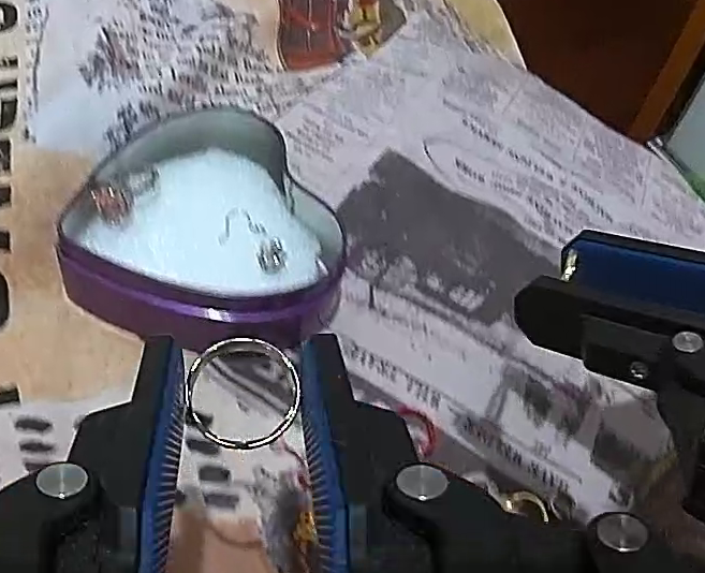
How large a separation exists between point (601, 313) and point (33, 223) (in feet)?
0.643

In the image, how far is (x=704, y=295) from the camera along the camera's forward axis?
0.498 feet

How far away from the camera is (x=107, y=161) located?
231mm

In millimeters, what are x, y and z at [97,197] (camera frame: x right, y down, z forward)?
(-92, -31, 225)

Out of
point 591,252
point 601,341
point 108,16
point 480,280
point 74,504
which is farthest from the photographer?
point 108,16

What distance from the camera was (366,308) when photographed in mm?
251

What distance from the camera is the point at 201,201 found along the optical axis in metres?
0.246

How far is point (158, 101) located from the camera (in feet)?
0.931

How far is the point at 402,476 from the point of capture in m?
0.085

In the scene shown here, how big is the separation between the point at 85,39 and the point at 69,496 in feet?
0.902

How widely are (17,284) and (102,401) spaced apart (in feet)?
0.190

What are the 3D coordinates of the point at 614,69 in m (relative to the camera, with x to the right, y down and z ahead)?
(0.754, -0.575, 1.682)

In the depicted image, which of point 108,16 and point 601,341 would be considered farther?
point 108,16

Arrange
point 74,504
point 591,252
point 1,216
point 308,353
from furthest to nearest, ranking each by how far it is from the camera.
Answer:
1. point 1,216
2. point 591,252
3. point 308,353
4. point 74,504

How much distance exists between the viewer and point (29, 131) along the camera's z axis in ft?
0.784

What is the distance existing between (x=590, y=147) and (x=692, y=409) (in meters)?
0.268

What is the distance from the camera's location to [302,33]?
15.07 inches

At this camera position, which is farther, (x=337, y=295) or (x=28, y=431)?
(x=337, y=295)

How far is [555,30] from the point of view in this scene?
1.741 meters

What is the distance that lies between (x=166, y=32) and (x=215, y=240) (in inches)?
6.12

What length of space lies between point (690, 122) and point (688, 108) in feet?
0.093

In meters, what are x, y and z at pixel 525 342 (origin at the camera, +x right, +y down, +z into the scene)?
(0.066, 0.022, 0.247)

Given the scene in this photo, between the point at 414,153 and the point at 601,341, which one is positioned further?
the point at 414,153
